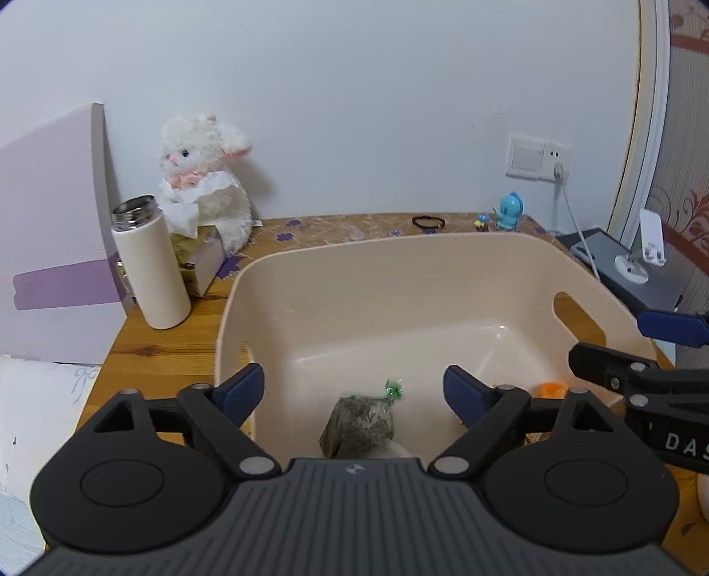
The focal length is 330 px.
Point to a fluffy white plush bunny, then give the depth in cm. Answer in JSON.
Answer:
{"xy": [208, 177], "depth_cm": 43.2}

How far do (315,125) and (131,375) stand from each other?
1.541 feet

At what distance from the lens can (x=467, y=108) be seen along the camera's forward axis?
1.706ft

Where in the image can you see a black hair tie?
(428,222)

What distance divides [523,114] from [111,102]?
2.588 ft

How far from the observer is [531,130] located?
1.811 feet

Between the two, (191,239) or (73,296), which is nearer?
(191,239)

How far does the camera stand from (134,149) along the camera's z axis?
18.72 inches

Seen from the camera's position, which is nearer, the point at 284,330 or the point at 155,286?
the point at 284,330

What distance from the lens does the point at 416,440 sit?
0.249m

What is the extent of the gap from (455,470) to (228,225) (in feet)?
1.592

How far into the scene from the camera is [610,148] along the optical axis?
0.577 metres

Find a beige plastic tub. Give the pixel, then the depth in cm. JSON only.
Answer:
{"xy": [399, 275], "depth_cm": 30.3}

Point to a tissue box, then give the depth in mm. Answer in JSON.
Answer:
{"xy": [199, 257], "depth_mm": 400}

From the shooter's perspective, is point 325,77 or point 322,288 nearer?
point 322,288

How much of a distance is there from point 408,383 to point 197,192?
375mm

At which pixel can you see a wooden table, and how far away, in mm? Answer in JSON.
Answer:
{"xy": [146, 351], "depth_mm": 326}

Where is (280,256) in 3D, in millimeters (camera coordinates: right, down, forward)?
(-60, -26, 263)

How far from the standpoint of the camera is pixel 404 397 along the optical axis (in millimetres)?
286

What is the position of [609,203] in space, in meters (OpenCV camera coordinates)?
(0.683, -0.228, 0.672)

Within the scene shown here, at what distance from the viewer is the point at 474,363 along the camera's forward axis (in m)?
0.316

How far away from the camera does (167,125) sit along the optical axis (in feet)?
1.306
